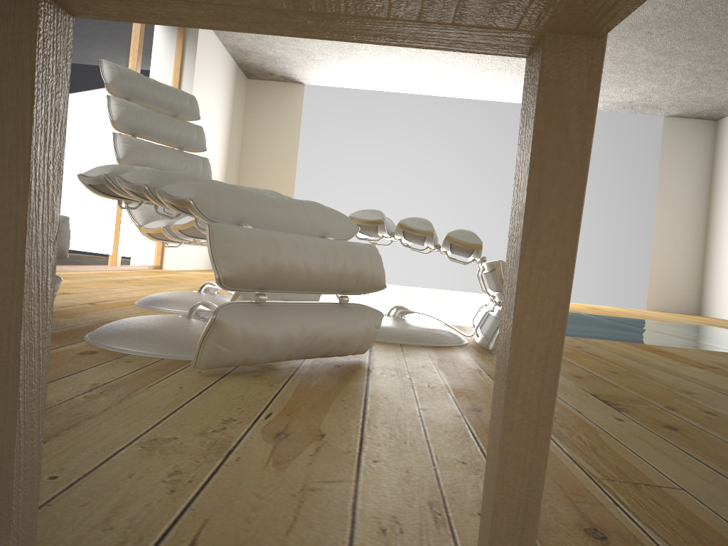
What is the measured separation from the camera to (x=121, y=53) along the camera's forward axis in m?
4.71

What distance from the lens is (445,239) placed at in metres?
2.03

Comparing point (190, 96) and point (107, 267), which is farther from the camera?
point (107, 267)

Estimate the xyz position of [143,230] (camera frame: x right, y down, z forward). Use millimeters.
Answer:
(-834, -89, 2390)

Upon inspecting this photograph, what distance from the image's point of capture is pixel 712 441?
1.10m

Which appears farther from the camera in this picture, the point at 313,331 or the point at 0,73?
the point at 313,331

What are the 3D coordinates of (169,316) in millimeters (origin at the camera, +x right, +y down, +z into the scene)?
(-503, 160, 1630)

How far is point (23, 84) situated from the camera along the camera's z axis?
36cm

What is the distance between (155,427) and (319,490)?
0.96 feet

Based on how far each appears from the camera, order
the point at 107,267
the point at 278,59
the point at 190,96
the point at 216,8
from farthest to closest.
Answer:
the point at 278,59 → the point at 107,267 → the point at 190,96 → the point at 216,8

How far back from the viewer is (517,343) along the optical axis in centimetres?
37

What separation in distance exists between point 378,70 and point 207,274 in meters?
3.14

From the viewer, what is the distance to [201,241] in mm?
2454

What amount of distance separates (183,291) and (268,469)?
191 cm

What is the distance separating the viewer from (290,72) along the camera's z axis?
301 inches

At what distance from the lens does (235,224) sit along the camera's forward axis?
136 cm

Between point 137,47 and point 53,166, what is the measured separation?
5094 millimetres

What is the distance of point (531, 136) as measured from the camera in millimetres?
358

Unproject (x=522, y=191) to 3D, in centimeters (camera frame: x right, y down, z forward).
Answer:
(9, -4, 37)

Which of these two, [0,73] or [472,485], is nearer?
[0,73]

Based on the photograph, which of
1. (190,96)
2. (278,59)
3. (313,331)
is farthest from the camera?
(278,59)

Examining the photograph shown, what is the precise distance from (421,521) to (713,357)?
7.90ft

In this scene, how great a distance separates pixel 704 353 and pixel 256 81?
6.61 meters
